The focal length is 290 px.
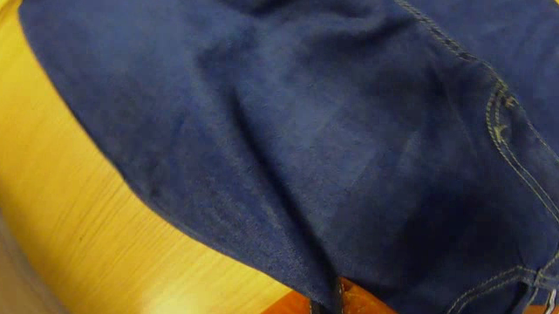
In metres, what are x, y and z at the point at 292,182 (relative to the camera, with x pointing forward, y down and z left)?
(0.130, 0.014, -0.006)

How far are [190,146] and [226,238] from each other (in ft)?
0.18

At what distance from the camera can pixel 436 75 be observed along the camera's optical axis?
0.13 metres

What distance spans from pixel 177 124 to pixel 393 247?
0.426 ft

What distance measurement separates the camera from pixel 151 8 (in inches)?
5.96

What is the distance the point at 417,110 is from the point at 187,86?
0.395ft

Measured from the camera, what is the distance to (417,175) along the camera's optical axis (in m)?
0.12

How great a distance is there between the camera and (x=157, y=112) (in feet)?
0.47

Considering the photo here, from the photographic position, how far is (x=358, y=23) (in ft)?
0.44

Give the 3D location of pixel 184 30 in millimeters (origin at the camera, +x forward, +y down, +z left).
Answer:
(145, -84, 59)

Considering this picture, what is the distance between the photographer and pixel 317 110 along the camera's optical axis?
13.3cm

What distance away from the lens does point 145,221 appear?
5.63 inches

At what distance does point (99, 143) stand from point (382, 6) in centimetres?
19.1

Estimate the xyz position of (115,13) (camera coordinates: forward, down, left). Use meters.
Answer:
(0.155, -0.119, 0.127)

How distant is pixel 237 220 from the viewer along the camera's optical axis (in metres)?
0.13

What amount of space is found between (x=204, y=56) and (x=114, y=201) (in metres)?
0.11

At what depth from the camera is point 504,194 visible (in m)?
0.12

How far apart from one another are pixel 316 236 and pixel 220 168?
0.193ft
